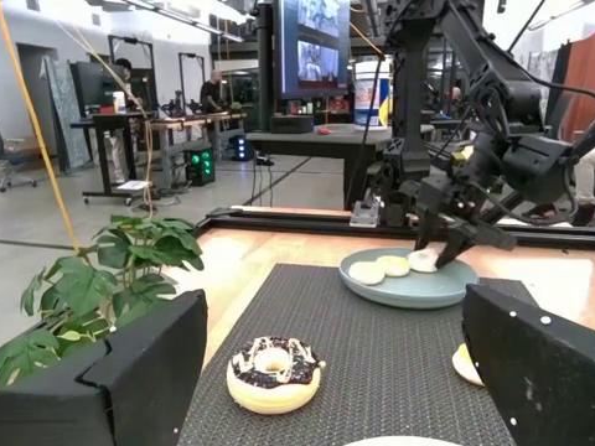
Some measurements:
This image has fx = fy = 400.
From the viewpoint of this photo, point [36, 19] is 4644 millimeters away.
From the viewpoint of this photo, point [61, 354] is 331 millimeters away.
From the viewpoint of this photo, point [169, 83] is 5093 millimeters away.
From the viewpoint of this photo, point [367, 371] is 387 millimeters away.
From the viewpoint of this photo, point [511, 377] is 84 millimeters away.
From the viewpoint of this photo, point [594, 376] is 64 millimeters away.
